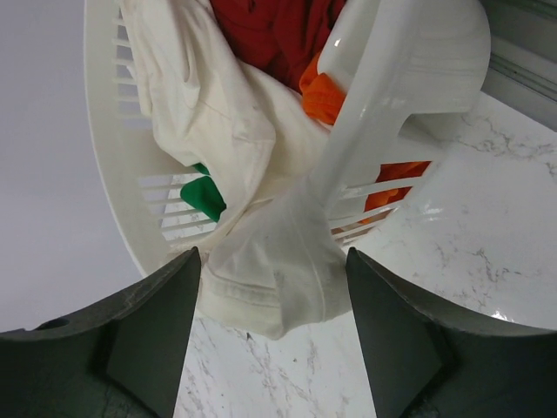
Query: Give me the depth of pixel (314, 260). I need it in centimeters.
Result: 14.1 centimeters
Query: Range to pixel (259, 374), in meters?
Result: 0.476 meters
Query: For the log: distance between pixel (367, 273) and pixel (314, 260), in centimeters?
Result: 3.0 centimeters
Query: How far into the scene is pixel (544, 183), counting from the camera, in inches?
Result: 8.2 inches
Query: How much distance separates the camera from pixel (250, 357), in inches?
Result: 19.3 inches
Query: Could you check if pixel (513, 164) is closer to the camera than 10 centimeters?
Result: Nope
